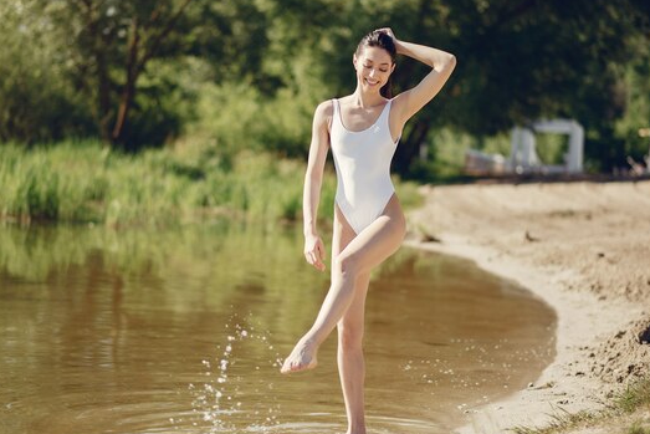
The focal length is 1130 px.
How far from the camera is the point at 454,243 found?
18.6 meters

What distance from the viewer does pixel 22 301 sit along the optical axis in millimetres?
10197

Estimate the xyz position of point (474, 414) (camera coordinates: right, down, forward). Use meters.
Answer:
(0.87, 1.16, 6.65)

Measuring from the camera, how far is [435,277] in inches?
538

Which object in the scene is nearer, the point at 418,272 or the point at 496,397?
the point at 496,397

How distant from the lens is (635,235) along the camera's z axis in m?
16.0

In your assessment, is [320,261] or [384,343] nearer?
[320,261]

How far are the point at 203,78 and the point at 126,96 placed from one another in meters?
5.44

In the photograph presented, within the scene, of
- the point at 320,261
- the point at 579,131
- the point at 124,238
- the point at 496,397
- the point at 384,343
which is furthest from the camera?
the point at 579,131

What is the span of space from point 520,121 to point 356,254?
34669mm

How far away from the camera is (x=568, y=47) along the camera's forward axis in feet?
123

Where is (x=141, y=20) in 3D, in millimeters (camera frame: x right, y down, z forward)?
(-5931, -6333, 36323)

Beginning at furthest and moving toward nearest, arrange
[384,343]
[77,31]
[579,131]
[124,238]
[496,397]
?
[579,131]
[77,31]
[124,238]
[384,343]
[496,397]

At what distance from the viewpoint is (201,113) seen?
41816 mm

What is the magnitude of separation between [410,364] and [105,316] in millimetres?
2944

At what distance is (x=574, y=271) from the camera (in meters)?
13.3

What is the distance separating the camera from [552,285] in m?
12.8

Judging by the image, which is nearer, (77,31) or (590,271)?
(590,271)

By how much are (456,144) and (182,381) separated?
6737 cm

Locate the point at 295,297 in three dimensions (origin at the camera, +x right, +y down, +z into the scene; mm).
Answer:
(-302, 817, 11459)

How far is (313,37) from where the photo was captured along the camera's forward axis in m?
37.1

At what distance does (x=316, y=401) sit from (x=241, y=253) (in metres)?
9.23

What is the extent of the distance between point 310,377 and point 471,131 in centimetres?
3105
